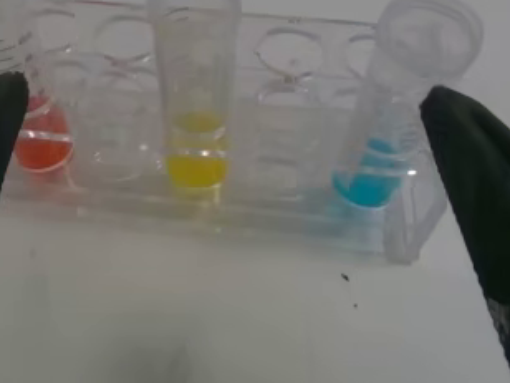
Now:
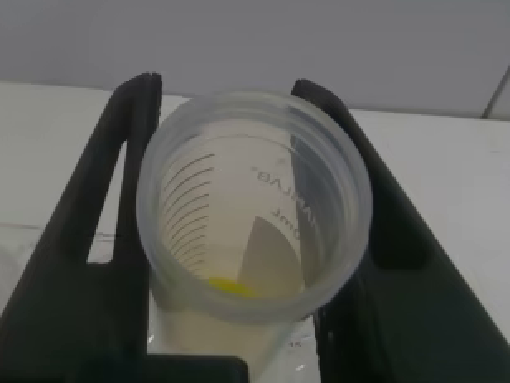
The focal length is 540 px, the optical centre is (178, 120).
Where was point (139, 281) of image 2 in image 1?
on the gripper
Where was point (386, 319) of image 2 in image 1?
on the gripper
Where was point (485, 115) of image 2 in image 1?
out of view
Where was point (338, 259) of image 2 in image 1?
on the gripper
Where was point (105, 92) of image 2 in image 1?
out of view
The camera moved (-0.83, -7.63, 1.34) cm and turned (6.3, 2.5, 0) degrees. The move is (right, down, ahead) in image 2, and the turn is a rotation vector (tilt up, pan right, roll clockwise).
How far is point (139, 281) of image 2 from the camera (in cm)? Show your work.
Same point in image 1: it moves with the camera, so can't triangulate
Depth by eye: about 7.6 cm
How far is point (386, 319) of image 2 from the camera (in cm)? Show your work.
Same point in image 1: it moves with the camera, so can't triangulate
Depth by eye: about 7.0 cm
